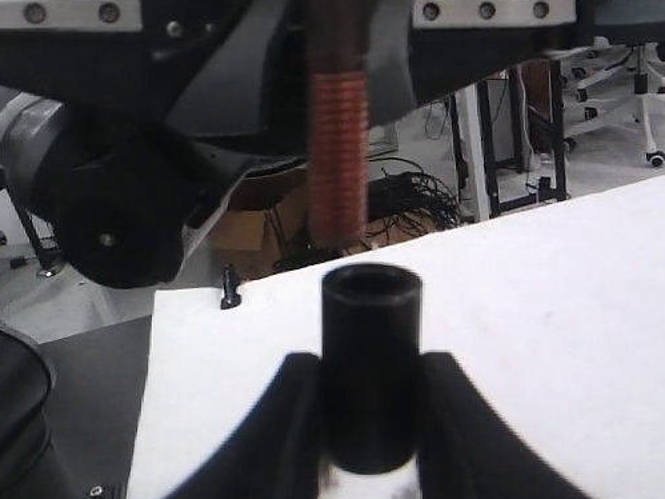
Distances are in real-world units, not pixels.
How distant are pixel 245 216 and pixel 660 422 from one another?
5.805 feet

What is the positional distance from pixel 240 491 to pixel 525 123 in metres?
2.69

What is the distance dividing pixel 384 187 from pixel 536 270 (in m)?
1.62

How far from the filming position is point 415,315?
0.11m

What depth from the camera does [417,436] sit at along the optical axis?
116 mm

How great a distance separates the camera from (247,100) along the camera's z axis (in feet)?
0.46

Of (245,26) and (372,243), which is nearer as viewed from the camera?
(245,26)

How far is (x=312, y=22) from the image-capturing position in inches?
3.56

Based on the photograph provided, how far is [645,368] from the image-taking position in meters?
0.50

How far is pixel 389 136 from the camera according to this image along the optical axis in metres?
3.27

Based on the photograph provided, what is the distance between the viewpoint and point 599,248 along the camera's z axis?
0.66 meters

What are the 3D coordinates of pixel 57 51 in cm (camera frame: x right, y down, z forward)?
(-6.1, -4.4, 14.9)

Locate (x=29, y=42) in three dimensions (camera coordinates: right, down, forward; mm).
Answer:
(-66, -46, 147)

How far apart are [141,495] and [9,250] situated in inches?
97.45

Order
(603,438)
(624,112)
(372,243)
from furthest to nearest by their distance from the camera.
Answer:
(624,112) > (372,243) > (603,438)

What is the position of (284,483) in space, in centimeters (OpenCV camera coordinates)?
(-0.5, 2.7, 7.8)

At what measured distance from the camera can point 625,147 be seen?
258.4 cm

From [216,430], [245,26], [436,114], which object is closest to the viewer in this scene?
[245,26]

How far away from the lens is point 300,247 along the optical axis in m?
2.18

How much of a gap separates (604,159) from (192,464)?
239.1 centimetres

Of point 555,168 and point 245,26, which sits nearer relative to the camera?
point 245,26

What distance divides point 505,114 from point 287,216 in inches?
40.02

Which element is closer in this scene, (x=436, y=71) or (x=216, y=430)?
(x=436, y=71)
